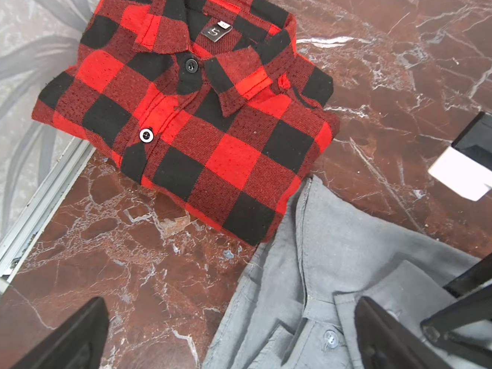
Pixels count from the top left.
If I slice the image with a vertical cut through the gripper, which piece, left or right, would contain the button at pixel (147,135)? left
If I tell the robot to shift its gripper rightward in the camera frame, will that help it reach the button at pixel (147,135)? no
